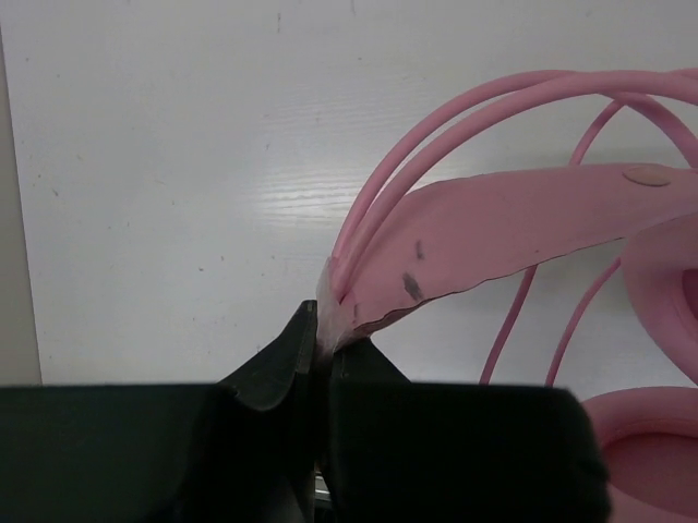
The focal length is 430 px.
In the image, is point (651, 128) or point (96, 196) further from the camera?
point (96, 196)

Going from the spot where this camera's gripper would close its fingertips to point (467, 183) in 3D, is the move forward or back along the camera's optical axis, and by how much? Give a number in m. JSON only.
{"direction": "back", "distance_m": 0.027}

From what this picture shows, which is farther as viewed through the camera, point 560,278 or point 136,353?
point 136,353

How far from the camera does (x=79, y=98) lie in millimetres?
417

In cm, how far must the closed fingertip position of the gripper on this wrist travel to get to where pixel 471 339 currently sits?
23.2

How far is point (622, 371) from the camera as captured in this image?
32.5cm

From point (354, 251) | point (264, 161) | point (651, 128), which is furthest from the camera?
point (264, 161)

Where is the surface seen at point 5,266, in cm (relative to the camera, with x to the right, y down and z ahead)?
(-35.6, 0.1, 44.0)

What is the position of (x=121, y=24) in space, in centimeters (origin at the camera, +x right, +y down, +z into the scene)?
(-21.3, -22.6, 39.6)

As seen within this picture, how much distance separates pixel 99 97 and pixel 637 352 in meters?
0.522

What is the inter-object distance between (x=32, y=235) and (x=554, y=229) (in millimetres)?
522

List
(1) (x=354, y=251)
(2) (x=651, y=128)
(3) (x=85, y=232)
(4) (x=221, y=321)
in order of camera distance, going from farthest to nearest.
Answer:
(3) (x=85, y=232) → (4) (x=221, y=321) → (2) (x=651, y=128) → (1) (x=354, y=251)

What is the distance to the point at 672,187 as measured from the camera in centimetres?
10.9

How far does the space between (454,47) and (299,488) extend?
0.338 metres

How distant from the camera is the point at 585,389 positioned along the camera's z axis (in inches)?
13.11

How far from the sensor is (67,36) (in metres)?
0.412

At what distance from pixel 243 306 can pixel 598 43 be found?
1.160 feet

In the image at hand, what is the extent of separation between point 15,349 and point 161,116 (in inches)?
11.58

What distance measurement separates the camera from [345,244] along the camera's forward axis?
11.8 cm

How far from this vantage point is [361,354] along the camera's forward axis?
0.316 feet

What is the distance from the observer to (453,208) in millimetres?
116

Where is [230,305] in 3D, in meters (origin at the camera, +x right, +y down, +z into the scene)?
(-0.111, 0.038, 0.403)

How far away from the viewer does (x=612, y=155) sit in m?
0.309

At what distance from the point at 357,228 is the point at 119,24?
1.361ft

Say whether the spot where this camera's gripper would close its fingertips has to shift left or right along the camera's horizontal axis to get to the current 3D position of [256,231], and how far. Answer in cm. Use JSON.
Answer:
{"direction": "left", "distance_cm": 7.7}

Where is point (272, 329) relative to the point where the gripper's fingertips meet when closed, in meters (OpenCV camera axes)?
(-0.065, 0.043, 0.246)

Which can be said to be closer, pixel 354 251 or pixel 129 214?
pixel 354 251
